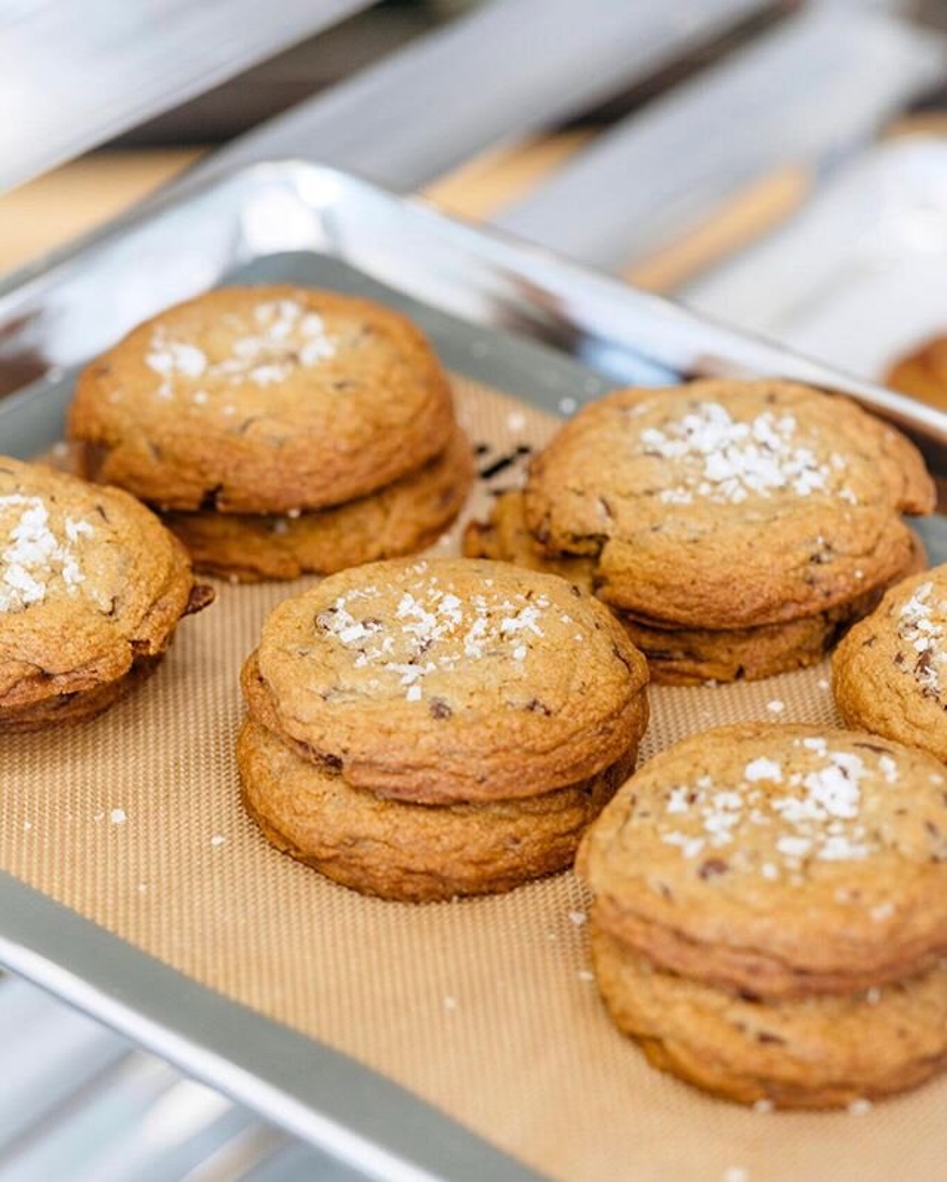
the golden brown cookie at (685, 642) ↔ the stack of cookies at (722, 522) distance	29 millimeters
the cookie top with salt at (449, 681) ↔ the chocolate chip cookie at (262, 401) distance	106 millimeters
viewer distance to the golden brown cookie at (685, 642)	619 millimeters
